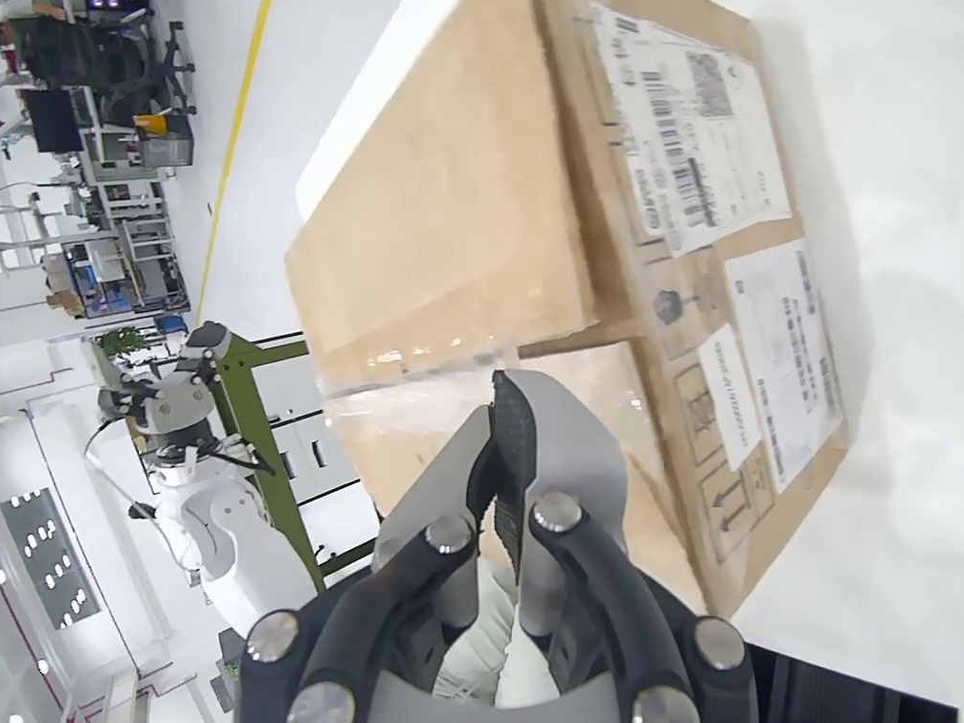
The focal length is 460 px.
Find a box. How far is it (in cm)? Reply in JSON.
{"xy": [571, 174], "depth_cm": 13.5}
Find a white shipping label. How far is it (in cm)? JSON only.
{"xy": [723, 370], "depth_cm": 16.8}
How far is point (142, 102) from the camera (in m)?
3.283
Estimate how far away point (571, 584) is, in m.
0.082
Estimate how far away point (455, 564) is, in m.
0.081
